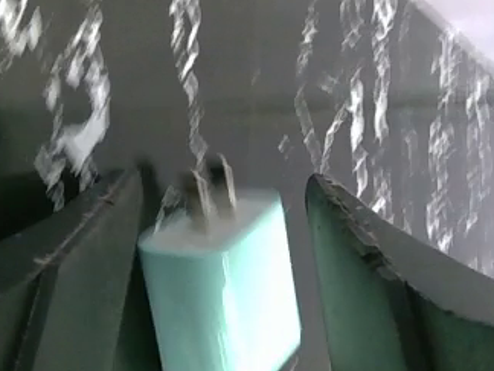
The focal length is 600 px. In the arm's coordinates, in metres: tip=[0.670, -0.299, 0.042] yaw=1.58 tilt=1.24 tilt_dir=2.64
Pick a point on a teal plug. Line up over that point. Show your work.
Teal plug: at (217, 255)
Spot straight below the gripper: (149, 190)
Offset right in the picture: about -0.003 m
Offset up in the picture: about -0.015 m
Picture right, in the arm's axes = (cos(yaw), sin(yaw)) = (cos(1.58), sin(1.58)) = (-0.009, 1.000)
Picture up, in the arm's axes = (-sin(yaw), cos(yaw)) = (-1.000, -0.009)
Move = offset right * picture right + offset up * picture up = -0.003 * (-0.009, 1.000) + (-0.015) * (-1.000, -0.009) = (0.015, -0.003) m
Target = tip + move = (0.670, -0.299) + (0.015, -0.003) = (0.685, -0.302) m
Length of the move = sqrt(0.015^2 + (-0.003)^2) = 0.015 m
Lined up before moving (within 0.02 m)? 0.015 < 0.02, so yes
